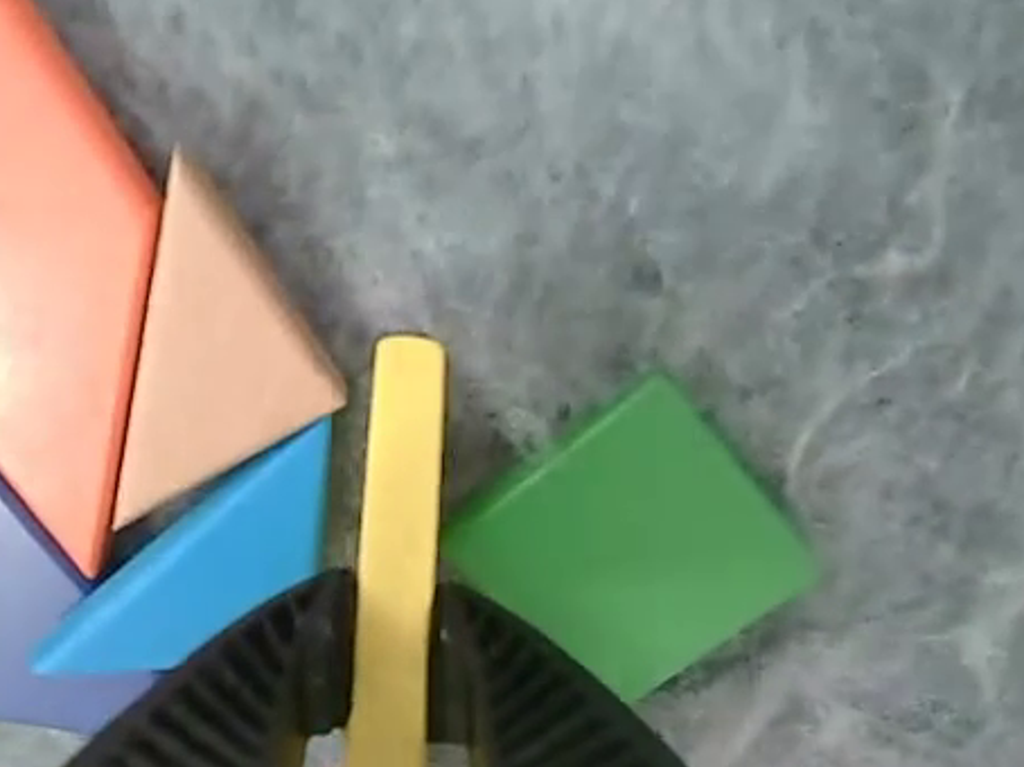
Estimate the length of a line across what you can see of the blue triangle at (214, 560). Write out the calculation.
True span ≈ 4.5 cm
Edge pixels: (42, 674), (325, 488)
Span in pixels = √((325 - 42)² + (674 - 488)²) = 339 px
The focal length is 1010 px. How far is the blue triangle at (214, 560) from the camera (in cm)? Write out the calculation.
Distance from the camera = focal length × true span / span in pixels = 1010 × 4.5 / 339 = 13.4 cm
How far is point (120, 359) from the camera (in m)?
0.12
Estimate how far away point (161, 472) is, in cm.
12.4
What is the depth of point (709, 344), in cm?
12.6
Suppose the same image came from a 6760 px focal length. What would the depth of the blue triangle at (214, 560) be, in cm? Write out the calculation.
Distance from the camera = focal length × true span / span in pixels = 6760 × 4.5 / 339 = 89.7 cm
